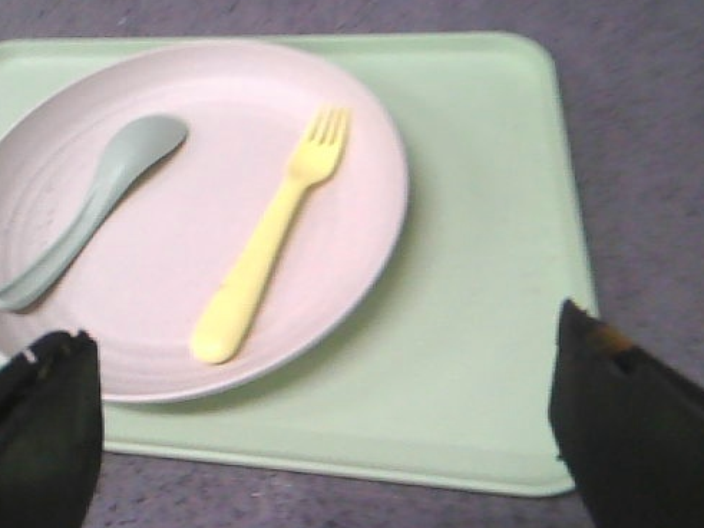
The tray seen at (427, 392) — how far ahead of the fingertips along the approach axis (centimetres)? Digits only.
14.9
how far left or right do the fingers have to go to be in line with the pale yellow plastic fork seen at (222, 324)
(Unit: centimetres)
left 4.2
What translation, sideways and vertical only, points the jaws at the tray (centimetres)?
right 4.7; down 11.5
